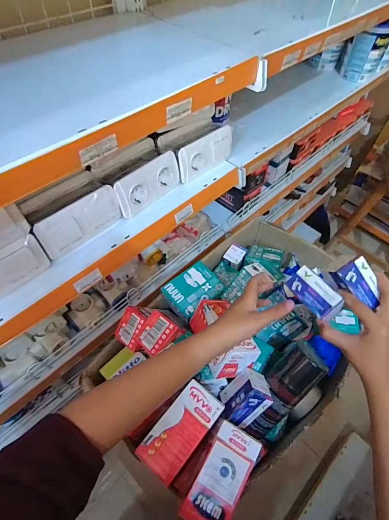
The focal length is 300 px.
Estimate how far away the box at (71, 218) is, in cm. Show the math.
Edges: (40, 243), (115, 194)
Actual size: about 15.6 cm
Size in the image = sqrt((115 - 40)^2 + (243 - 194)^2) = 90 px
Distance from the camera = focal length * actual size / size in the image = 300 * 15.6 / 90 = 52.0 cm
